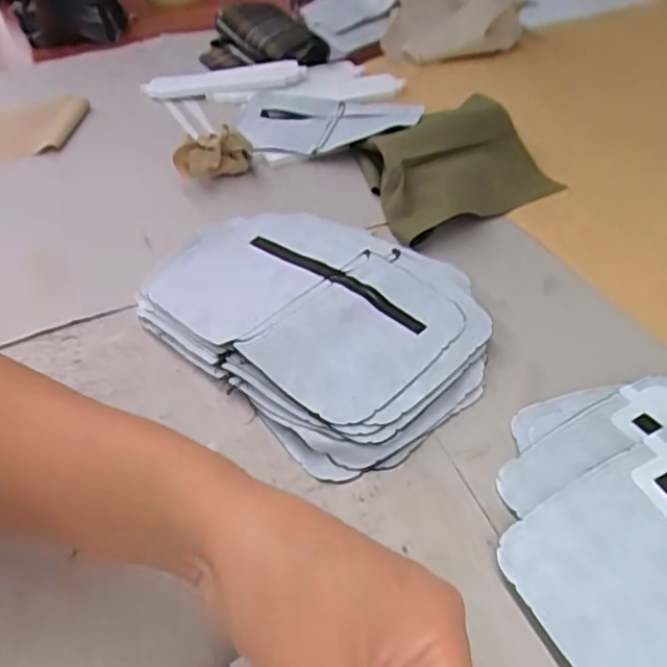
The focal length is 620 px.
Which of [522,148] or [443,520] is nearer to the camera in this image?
[443,520]

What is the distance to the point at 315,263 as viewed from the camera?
1.460 feet

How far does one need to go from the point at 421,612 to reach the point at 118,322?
1.063 feet

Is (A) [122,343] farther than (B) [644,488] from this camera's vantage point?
Yes

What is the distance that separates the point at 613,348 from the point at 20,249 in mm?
569

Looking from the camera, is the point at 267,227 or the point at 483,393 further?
the point at 267,227

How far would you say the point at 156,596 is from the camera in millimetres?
289

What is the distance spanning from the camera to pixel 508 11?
2.381 feet

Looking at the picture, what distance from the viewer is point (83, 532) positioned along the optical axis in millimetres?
239

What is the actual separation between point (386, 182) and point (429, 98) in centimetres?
29.6

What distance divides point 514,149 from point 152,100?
1.387ft

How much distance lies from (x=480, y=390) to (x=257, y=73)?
0.50 metres

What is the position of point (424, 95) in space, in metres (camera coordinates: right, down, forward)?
(0.111, -0.290, 0.750)

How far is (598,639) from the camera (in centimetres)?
26.3

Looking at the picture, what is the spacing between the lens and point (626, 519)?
293 mm

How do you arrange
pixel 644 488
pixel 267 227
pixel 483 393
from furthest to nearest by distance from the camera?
pixel 267 227, pixel 483 393, pixel 644 488

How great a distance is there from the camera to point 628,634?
10.30 inches

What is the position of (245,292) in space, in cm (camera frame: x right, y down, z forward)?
(-6.0, -2.8, 41.6)

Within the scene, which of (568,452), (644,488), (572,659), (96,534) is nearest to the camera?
(96,534)

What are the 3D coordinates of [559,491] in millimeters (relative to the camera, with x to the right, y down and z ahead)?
(114, 79, 310)

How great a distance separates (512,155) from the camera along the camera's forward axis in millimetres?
553

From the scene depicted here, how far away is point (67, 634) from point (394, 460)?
0.590 feet

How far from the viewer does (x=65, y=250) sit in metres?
0.61
